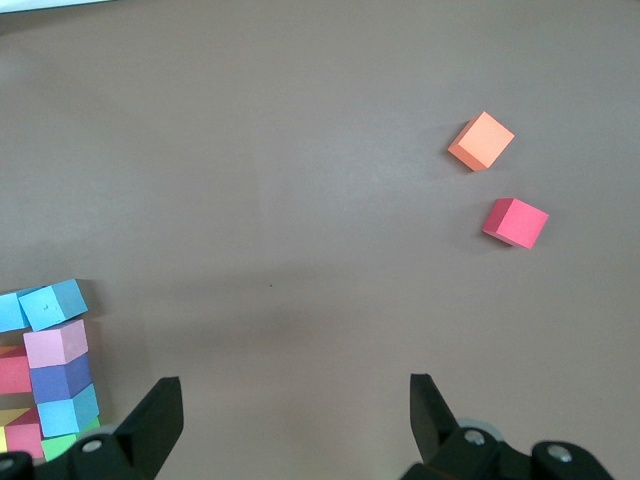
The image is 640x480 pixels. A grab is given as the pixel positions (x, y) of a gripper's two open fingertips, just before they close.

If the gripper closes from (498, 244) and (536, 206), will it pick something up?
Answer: Yes

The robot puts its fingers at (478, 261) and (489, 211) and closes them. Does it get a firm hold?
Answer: No

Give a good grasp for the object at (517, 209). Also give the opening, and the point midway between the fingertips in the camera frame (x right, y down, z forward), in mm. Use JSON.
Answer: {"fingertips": [[505, 246], [513, 195]], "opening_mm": 83, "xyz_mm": [304, -33, 626]}

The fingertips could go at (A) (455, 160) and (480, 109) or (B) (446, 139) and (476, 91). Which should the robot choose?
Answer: A

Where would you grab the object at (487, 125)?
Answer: [[454, 130], [497, 160]]

